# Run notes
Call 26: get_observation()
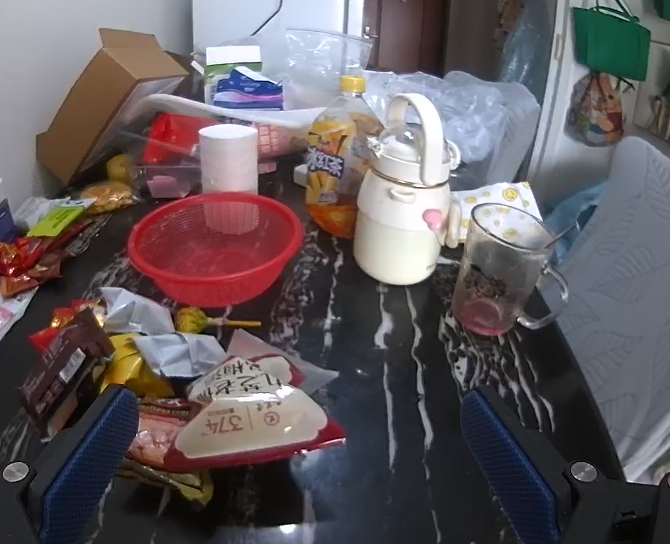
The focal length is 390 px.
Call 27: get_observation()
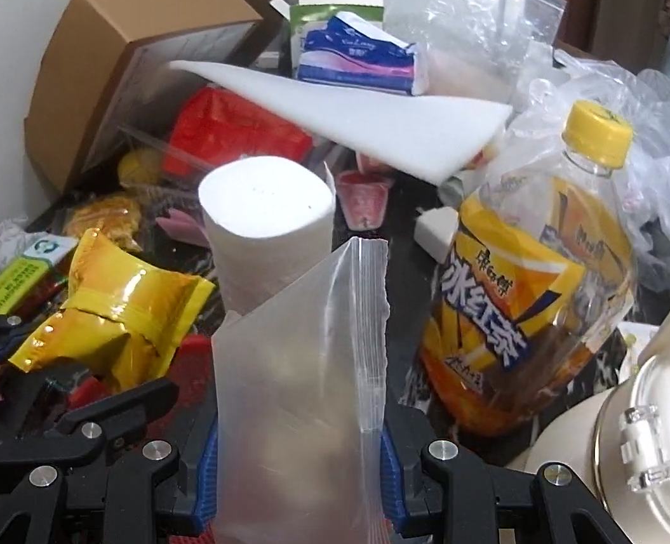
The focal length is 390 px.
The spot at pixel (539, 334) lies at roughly 15.0 centimetres from the camera.
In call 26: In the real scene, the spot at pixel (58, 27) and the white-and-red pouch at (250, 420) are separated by 74.5 centimetres, point to point.
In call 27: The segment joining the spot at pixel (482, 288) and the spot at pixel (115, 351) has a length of 16.3 centimetres.
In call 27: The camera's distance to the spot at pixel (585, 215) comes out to 13.8 centimetres.
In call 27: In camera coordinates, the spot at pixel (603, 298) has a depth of 13.5 centimetres.
